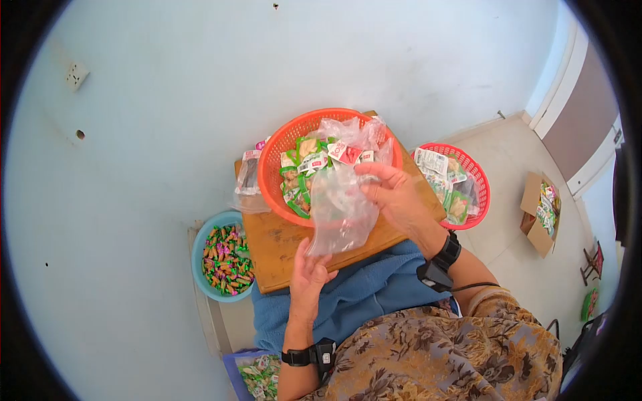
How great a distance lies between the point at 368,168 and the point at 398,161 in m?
0.233

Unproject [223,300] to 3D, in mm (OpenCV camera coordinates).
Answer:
(-469, 531, 866)

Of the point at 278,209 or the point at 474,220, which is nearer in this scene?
the point at 278,209

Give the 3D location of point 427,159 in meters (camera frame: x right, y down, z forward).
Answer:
(0.436, -0.143, 0.716)

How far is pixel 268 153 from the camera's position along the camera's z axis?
0.585 meters

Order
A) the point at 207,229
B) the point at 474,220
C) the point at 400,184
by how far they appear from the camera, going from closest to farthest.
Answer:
the point at 400,184 < the point at 474,220 < the point at 207,229

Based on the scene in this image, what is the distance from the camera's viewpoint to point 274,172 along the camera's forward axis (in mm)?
617

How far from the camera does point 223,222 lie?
109.4cm

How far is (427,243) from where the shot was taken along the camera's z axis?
0.954 feet

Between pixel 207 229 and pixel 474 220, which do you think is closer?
pixel 474 220

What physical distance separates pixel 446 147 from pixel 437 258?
0.685m

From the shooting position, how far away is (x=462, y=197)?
64.4cm

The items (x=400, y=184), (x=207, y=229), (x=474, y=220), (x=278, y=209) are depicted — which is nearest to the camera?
(x=400, y=184)

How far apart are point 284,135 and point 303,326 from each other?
53.0 centimetres

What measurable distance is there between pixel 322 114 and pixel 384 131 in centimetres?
21.2

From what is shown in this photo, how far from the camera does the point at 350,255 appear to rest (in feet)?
1.828

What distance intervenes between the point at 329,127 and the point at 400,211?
362 mm

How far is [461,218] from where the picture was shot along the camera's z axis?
0.632 meters

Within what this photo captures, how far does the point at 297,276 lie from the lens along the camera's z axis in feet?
1.158

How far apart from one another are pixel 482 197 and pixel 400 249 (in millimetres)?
454

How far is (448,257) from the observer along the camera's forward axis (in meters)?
0.277

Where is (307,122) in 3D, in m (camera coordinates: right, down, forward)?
(-0.031, -0.237, 0.637)

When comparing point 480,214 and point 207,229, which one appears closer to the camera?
point 480,214
